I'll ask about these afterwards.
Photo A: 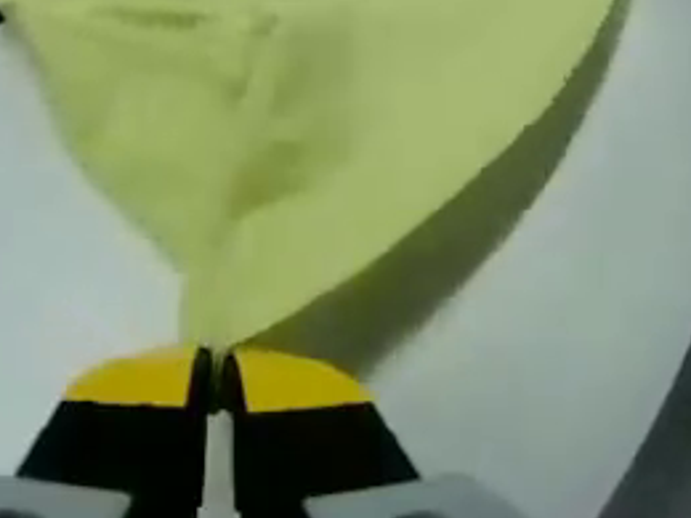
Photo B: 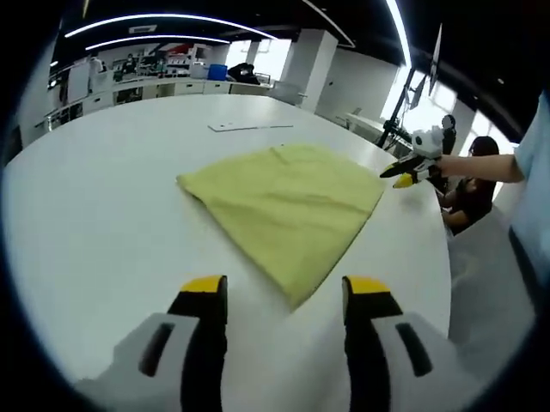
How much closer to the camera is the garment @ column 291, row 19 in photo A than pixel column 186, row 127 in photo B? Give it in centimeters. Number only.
15.4
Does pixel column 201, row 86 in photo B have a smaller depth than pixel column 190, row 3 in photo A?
no
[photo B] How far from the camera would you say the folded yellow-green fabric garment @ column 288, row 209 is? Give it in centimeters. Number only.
21.9
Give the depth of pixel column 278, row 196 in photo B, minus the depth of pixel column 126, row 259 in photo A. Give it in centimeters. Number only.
6.7
